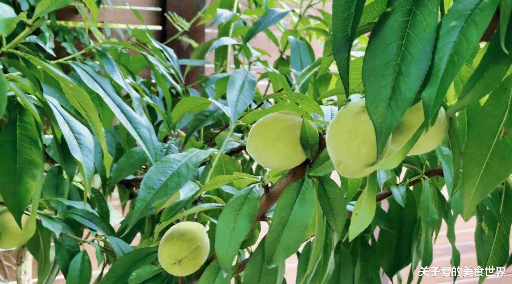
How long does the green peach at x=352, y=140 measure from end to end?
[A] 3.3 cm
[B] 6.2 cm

B

